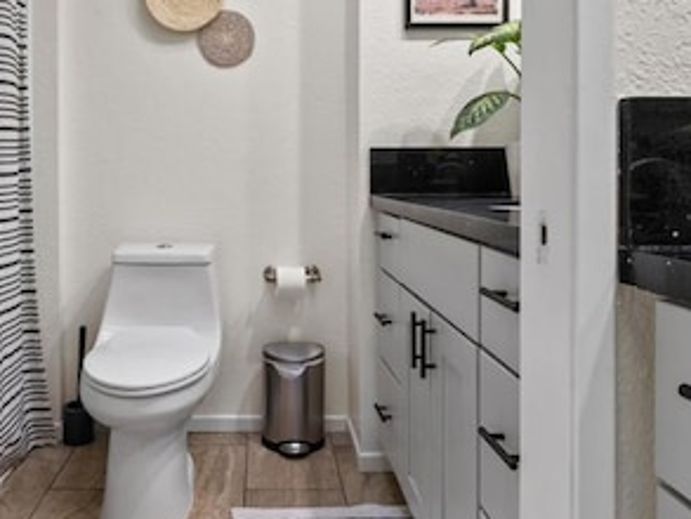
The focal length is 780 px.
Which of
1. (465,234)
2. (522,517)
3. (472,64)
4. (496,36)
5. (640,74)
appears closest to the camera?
(640,74)

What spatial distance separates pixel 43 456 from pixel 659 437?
232 cm

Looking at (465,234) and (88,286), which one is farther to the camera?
(88,286)

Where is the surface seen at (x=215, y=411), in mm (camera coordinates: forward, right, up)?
(2978, -502, -570)

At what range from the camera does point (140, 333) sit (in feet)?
8.40

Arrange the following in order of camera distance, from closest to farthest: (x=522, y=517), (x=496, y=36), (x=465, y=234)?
(x=522, y=517) → (x=465, y=234) → (x=496, y=36)

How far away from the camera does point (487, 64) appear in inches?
101

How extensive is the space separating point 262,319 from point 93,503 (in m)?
0.91

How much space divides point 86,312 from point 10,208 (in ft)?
2.12

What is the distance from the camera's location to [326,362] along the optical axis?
2973 millimetres

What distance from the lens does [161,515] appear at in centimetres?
216

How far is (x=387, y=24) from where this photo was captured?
2542mm

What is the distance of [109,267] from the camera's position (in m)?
2.86

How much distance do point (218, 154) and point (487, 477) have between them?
178cm

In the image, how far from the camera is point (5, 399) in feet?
7.66

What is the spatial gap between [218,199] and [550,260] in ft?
6.84

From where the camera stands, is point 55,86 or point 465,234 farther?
point 55,86

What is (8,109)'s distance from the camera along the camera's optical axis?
230cm

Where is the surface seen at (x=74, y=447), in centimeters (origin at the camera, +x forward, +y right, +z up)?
(277, -98, -67)

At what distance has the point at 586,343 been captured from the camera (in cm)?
89

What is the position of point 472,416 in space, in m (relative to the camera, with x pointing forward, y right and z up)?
(1.53, 0.23, -0.29)

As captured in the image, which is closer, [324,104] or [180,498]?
[180,498]

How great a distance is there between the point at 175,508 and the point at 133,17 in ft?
5.67
